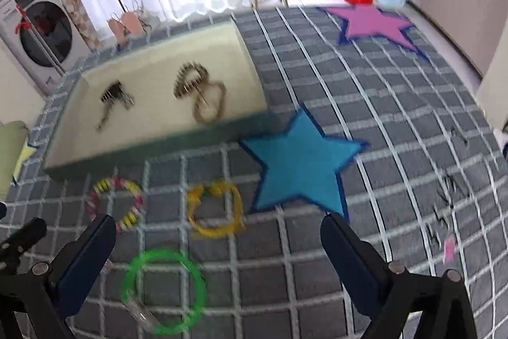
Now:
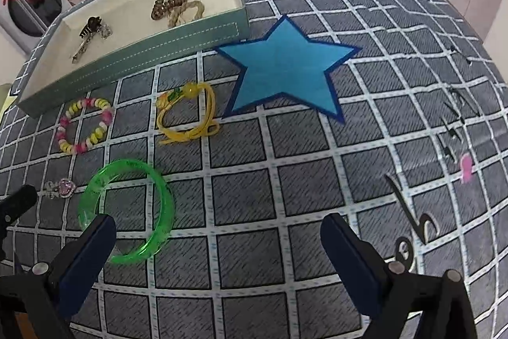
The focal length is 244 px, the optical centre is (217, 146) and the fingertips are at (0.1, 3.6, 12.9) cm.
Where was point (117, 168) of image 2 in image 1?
[153, 255]
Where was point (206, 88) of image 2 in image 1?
[233, 189]
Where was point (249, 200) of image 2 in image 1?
[268, 287]
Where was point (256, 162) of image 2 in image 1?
[274, 257]
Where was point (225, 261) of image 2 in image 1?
[248, 332]
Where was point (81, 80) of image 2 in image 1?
[109, 159]
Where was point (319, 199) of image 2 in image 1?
[323, 286]
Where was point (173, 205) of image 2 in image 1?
[206, 290]
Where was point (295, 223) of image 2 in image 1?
[304, 305]
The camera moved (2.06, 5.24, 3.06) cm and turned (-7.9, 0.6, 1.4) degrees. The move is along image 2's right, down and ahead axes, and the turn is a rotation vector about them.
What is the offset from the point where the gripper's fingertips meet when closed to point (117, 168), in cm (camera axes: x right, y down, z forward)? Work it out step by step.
In image 1: (153, 255)
Lens distortion: too large to triangulate
Depth by eye ~ 17.2 cm
Right of the camera ~ -7.5 cm
Down from the camera ~ 1.6 cm
From the fingertips = (right, down, depth) - fingertips = (-7.5, 1.6, 17.2) - (0.1, 3.6, 12.9) = (-7.6, -2.0, 4.3) cm
Is that point where the fingertips would close? no
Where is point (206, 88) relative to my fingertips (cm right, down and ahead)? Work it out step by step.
In image 1: (233, 189)
Lens distortion: small
Corrected for the turn = (233, 189) rotated by (7.9, -0.6, -1.4) degrees = (231, 155)
Disparity in y = 155 - 88 = 67 px
Pixels from centre = 155 - 146 = 9 px
Depth = (focal length * move down - pixels from centre * move ahead) / disparity = (244 * 5.24 - 9 * 3.06) / 67 = (1278.56 - 27.54) / 67 = 1251.02 / 67 = 18.7 cm
Right of the camera ~ -0.8 cm
Down from the camera ~ -4.6 cm
From the fingertips = (right, down, depth) - fingertips = (-0.8, -4.6, 18.7) - (0.1, 3.6, 12.9) = (-0.9, -8.2, 5.8) cm
Is that point where the fingertips would close? no
